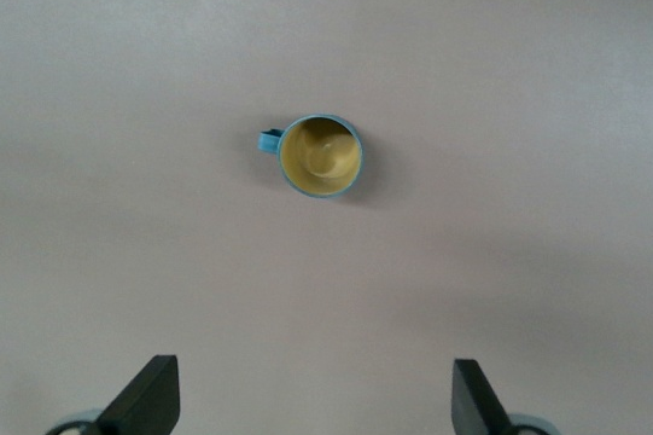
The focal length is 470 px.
Input: Operator here: in the gripper camera, should I jog up or down to aim at the cup located at (320, 156)?
Output: Up
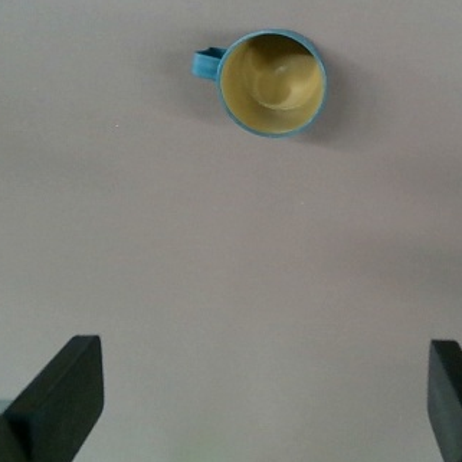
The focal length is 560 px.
Input: Operator here: in the gripper camera, should I jog up or down to aim at the cup located at (271, 84)?
Output: Up
